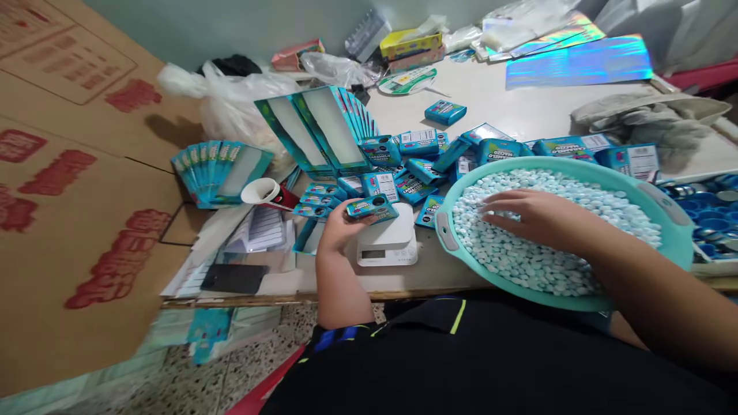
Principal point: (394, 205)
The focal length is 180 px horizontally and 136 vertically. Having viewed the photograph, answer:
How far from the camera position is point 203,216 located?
1.873 ft

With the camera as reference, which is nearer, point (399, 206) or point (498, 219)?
point (498, 219)

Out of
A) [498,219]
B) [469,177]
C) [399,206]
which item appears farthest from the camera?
[399,206]

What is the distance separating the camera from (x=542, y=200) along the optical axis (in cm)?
22.2

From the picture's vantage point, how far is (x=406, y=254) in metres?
0.38

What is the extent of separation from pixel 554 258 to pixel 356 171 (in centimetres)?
46.9

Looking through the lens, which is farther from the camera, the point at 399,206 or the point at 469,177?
the point at 399,206

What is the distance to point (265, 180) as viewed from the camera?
436 mm

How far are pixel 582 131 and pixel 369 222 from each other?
0.59 metres

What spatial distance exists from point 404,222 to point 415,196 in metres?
0.09

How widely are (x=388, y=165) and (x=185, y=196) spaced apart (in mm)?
587

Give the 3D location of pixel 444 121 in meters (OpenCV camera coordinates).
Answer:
(0.148, -0.331, 0.545)

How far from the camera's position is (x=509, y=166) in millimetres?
354

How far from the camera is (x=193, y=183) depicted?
49.0cm

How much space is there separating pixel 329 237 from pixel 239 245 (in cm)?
26.6

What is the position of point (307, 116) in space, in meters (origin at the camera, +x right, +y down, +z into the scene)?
(-0.186, -0.252, 0.392)

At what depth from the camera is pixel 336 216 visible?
0.35 m

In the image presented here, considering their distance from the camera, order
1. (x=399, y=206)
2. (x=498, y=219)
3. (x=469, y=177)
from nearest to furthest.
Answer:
1. (x=498, y=219)
2. (x=469, y=177)
3. (x=399, y=206)

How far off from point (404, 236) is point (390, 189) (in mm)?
147

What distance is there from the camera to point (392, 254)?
1.279 ft

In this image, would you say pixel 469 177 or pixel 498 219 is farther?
pixel 469 177

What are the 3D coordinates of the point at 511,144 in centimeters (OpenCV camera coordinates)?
(24.2, -16.8, 37.7)

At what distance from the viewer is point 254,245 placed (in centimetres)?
48.1
